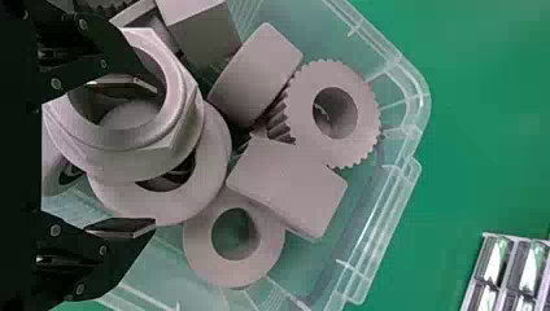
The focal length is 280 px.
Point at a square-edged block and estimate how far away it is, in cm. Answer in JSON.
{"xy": [278, 176], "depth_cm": 19.8}
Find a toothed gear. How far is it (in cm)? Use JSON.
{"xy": [326, 86], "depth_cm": 26.2}
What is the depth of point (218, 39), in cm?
23.7
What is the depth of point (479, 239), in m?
0.457
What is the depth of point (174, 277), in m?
0.221
